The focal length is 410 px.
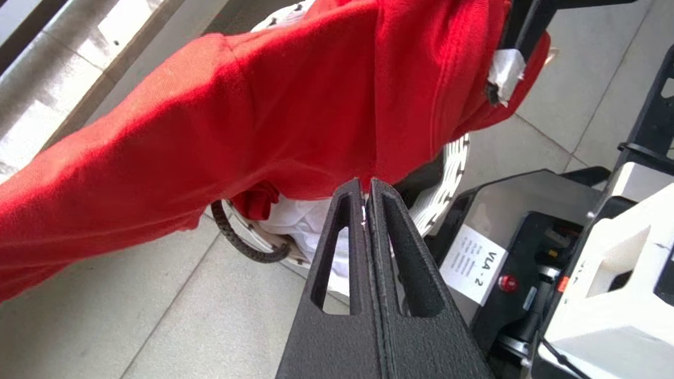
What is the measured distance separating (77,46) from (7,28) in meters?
0.081

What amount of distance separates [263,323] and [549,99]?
866 mm

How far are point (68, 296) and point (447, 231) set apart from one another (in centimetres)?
72.8

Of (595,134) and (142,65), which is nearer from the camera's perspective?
(142,65)

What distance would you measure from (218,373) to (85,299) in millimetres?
300

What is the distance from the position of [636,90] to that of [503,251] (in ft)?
2.394

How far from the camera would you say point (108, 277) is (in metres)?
0.800

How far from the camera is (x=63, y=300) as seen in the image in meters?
0.777

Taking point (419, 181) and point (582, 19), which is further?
point (582, 19)

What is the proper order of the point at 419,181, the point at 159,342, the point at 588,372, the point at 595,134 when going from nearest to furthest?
the point at 588,372 < the point at 419,181 < the point at 159,342 < the point at 595,134

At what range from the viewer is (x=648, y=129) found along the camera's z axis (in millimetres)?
562

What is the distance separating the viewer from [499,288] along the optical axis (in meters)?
0.679

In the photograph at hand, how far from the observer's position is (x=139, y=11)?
0.605 meters

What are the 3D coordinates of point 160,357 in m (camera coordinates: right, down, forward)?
(-0.352, 0.335, 0.798)

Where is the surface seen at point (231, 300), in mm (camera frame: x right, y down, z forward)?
(-216, 230, 840)

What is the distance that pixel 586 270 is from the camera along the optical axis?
50.1 cm

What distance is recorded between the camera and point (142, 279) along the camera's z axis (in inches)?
31.99

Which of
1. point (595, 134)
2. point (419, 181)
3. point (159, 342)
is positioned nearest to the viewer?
point (419, 181)

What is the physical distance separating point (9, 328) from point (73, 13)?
592 millimetres

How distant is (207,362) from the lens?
813 mm

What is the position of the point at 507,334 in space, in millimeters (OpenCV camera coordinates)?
(296, 252, 705)

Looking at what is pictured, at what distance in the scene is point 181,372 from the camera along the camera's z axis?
80.0cm

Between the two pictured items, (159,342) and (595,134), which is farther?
(595,134)
